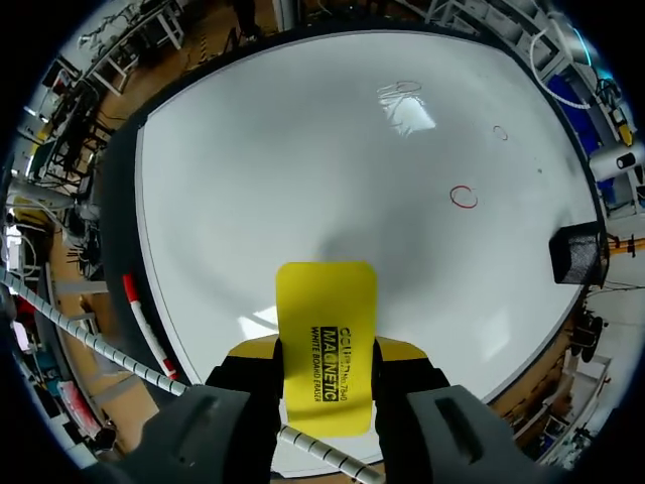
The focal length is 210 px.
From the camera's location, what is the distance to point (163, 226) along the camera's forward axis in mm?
186

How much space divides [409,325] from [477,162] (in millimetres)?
198

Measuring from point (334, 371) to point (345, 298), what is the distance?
0.04 metres

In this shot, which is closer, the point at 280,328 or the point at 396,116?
the point at 280,328

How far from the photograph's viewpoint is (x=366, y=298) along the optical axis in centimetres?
9.1

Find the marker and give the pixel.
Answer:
[140, 318]

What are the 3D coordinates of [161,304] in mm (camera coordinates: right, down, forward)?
(-187, 64, 179)

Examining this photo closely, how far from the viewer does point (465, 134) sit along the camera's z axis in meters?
0.19

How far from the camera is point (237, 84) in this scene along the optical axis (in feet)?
0.66

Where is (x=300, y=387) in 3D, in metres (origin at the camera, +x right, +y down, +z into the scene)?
(-0.013, 0.068, 0.086)

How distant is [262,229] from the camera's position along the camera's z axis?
0.605ft

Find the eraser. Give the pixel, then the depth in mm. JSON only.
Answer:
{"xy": [325, 338], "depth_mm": 88}

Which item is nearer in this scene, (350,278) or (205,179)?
(350,278)

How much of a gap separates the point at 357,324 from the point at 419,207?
14.1 cm

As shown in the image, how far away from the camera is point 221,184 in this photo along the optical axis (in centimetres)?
18.9

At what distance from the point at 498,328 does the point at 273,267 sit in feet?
0.84

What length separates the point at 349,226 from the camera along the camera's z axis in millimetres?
184

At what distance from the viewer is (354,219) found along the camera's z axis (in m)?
0.18
